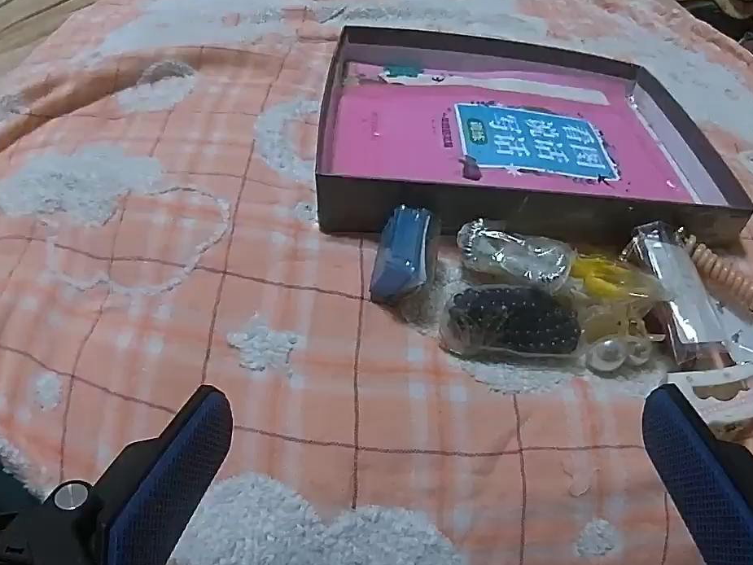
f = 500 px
In this image, is the small blue packet @ (x=405, y=252) narrower than 1 centimetre?
Nope.
Depth reading at the blue label @ (x=510, y=138), in cm? No need to be exact.
37 centimetres.
What length does the small blue packet @ (x=405, y=252) have, in cm? No need to be exact.
5 centimetres.
Calculate the distance from the blue label @ (x=510, y=138) to the small blue packet @ (x=405, y=252). I need it in cm. No need to be exact.
17 centimetres.
